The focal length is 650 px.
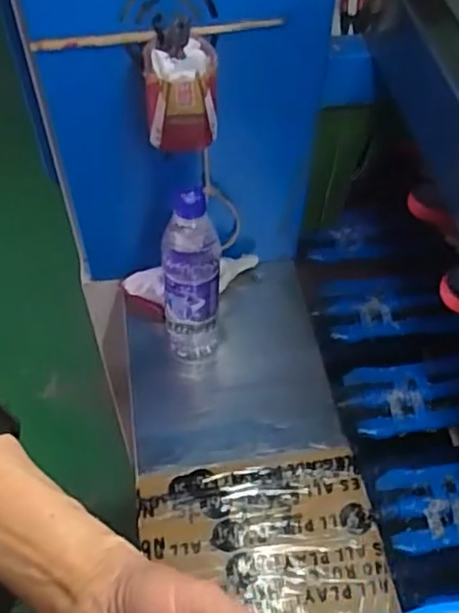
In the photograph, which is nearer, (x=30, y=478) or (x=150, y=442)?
(x=30, y=478)

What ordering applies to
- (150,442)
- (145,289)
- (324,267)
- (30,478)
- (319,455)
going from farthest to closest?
(150,442)
(324,267)
(145,289)
(319,455)
(30,478)

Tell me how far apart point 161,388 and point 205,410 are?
0.068 meters

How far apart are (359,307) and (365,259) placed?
0.086 meters

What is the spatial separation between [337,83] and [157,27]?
0.616 ft

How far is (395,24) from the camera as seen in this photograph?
24.86 inches

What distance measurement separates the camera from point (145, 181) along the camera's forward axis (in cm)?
77.5

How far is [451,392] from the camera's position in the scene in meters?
0.796

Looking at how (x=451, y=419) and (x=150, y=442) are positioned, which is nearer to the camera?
(x=451, y=419)

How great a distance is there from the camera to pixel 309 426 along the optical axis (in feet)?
2.411

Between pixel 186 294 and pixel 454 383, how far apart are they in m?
0.364

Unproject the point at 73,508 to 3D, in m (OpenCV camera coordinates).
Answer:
(-0.086, 0.111, 0.354)

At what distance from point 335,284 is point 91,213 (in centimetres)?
33.8

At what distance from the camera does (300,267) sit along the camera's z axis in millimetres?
920

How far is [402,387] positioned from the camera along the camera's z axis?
0.788 metres

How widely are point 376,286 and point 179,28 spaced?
1.462 ft

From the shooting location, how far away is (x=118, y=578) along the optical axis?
0.321 m

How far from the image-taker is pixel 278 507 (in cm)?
66.7

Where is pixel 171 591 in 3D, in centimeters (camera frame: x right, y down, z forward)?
(-2.7, 13.3, 29.9)

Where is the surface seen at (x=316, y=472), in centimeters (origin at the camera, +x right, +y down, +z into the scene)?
(9.5, 18.1, 69.3)

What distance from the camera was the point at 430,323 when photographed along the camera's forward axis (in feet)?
2.782

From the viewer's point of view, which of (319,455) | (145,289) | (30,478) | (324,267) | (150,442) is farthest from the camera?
(150,442)

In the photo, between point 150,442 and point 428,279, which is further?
point 150,442
